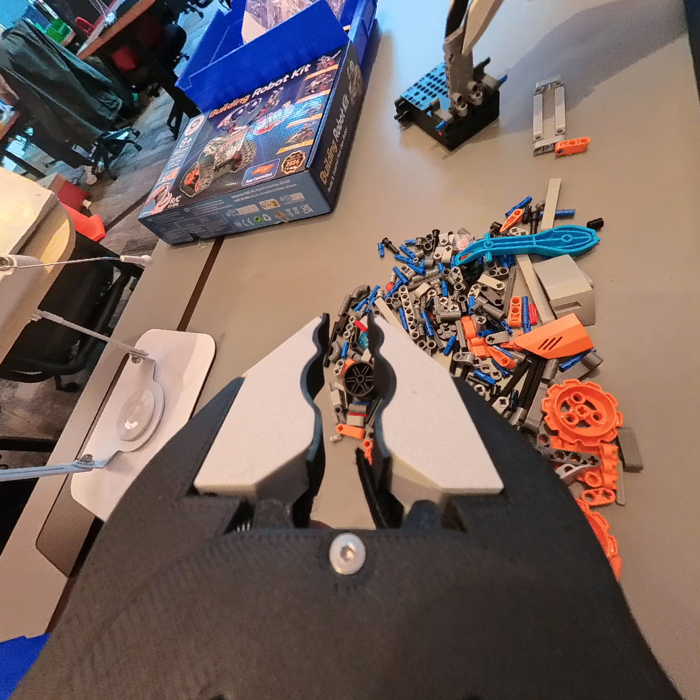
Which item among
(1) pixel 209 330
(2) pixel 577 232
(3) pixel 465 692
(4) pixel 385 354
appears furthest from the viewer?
(1) pixel 209 330

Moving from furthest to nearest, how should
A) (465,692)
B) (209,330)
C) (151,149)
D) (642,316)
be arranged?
(151,149) → (209,330) → (642,316) → (465,692)

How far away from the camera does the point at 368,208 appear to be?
1.101 feet

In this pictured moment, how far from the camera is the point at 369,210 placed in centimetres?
33.3

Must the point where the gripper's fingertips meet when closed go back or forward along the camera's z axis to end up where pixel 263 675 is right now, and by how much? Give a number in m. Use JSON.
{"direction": "back", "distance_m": 0.114}

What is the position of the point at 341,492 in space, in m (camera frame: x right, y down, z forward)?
(-0.006, 0.112, 0.232)

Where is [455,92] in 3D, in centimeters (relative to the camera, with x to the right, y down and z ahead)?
(10.1, -24.7, 28.2)

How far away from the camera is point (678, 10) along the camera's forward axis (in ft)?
0.862

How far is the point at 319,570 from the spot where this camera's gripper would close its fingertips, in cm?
11.6

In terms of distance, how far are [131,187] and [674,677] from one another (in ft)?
12.423

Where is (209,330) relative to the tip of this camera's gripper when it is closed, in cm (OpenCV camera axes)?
(-17.9, -0.9, 22.1)

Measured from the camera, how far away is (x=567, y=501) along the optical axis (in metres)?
0.060

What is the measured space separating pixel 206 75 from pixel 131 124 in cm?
450.1

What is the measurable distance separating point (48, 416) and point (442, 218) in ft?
8.592

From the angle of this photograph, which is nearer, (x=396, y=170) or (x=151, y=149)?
(x=396, y=170)

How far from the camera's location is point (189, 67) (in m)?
0.483

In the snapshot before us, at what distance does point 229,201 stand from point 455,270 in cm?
29.6

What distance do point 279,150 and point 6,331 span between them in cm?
30.5

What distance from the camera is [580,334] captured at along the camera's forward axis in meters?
0.189

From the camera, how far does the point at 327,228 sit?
35.1 cm

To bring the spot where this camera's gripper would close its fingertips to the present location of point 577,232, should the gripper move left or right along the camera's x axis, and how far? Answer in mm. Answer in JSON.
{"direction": "right", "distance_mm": 171}

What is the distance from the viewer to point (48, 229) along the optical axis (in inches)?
9.55

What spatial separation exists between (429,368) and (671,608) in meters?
0.186

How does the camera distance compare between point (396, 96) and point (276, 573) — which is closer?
point (276, 573)

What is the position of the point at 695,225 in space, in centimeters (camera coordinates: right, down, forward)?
(23.4, -8.4, 19.9)

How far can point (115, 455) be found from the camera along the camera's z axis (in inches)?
13.96

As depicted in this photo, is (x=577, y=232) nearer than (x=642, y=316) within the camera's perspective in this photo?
No
